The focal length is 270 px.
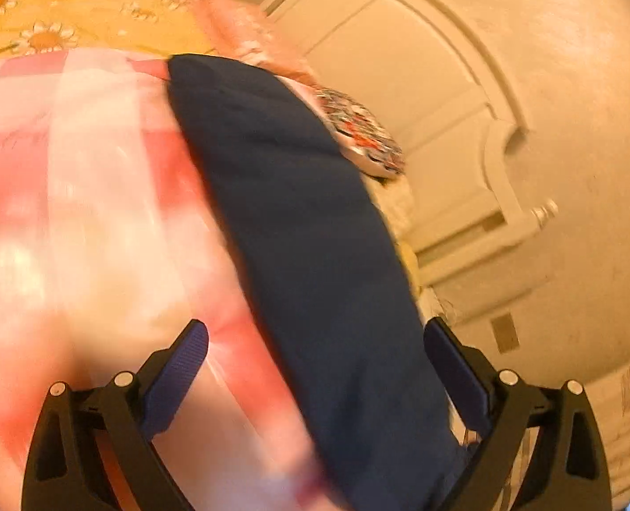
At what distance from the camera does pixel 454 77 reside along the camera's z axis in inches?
26.62

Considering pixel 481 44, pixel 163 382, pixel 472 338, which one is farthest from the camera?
pixel 472 338

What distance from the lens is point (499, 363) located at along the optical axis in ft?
2.874

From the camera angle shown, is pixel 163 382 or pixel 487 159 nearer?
pixel 163 382

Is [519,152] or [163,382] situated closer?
[163,382]

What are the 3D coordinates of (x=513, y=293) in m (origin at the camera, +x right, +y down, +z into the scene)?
(0.725, 0.148, 0.802)

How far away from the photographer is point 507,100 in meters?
0.599

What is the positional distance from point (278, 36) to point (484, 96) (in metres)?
0.854

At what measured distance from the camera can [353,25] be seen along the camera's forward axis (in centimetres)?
77.9

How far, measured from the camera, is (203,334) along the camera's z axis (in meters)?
0.103

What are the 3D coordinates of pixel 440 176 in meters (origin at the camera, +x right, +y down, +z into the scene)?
(0.417, -0.260, 0.812)

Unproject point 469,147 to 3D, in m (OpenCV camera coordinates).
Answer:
(0.499, -0.346, 0.730)

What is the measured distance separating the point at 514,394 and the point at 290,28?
137.0 cm

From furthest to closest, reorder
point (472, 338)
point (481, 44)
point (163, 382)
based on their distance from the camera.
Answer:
point (472, 338)
point (481, 44)
point (163, 382)

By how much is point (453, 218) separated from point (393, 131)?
1.193ft

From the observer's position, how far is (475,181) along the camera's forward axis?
0.750m

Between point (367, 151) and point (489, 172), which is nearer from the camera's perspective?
point (367, 151)

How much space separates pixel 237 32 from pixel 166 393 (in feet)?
3.045

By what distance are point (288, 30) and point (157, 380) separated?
1.355 m

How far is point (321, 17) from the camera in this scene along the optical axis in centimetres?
82.5

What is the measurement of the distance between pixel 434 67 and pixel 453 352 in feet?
3.215

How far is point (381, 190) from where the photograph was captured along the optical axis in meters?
0.691

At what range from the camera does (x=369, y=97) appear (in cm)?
85.8
